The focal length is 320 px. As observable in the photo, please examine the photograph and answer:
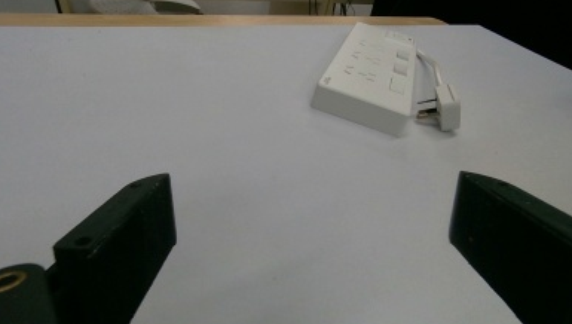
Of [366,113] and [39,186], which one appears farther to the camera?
[366,113]

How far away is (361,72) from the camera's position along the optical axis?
0.325 metres

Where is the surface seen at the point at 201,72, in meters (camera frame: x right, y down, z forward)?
(-0.084, -0.089, 0.318)

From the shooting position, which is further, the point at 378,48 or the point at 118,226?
the point at 378,48

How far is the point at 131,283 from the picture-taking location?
2.91 inches

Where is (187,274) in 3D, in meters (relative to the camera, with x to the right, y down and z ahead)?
(-0.050, 0.058, 0.163)

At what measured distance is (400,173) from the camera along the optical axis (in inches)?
10.09

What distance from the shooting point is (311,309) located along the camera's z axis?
0.161m

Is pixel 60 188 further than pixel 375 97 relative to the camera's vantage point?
No

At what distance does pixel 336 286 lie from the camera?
17.3cm

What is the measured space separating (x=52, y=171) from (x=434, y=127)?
319 mm

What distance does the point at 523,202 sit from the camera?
0.078 meters

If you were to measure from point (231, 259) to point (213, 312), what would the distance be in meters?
0.030

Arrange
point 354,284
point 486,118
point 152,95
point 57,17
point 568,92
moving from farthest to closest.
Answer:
point 568,92 → point 57,17 → point 486,118 → point 152,95 → point 354,284

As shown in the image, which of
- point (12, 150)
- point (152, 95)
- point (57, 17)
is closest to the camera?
point (12, 150)

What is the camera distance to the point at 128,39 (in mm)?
342

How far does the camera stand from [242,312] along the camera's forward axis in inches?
6.03

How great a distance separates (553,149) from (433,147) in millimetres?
143

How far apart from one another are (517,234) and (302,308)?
111mm

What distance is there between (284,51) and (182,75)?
13.7 cm

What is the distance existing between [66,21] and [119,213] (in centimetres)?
43.7

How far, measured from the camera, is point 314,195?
0.221 meters

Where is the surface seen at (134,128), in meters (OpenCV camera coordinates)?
(-0.114, -0.025, 0.239)
